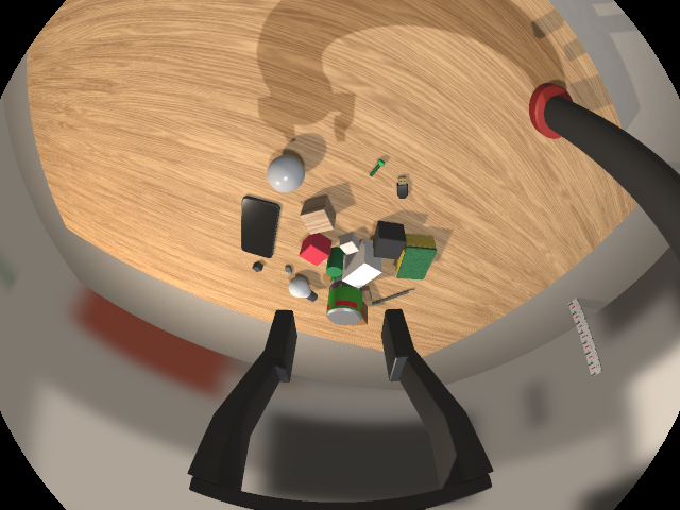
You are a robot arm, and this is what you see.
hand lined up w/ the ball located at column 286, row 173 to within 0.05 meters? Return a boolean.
false
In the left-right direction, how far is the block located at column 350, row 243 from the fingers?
right: 0.021 meters
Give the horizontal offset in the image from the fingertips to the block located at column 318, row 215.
left: 0.032 meters
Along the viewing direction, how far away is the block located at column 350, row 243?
0.421 meters
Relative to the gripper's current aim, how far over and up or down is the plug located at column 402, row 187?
right: 0.100 meters, up: 0.024 meters
